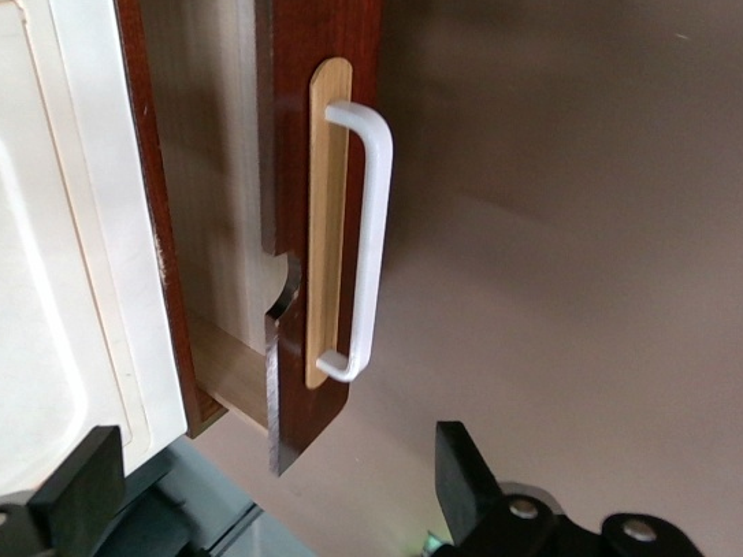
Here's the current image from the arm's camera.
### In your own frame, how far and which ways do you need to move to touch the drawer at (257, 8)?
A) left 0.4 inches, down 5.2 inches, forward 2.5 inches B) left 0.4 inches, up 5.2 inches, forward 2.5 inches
B) left 0.4 inches, up 5.2 inches, forward 2.5 inches

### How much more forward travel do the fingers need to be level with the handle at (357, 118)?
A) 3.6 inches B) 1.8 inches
A) 3.6 inches

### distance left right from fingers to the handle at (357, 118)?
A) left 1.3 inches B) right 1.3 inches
B) right 1.3 inches

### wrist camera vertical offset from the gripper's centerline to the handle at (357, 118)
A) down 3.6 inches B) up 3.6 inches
B) up 3.6 inches

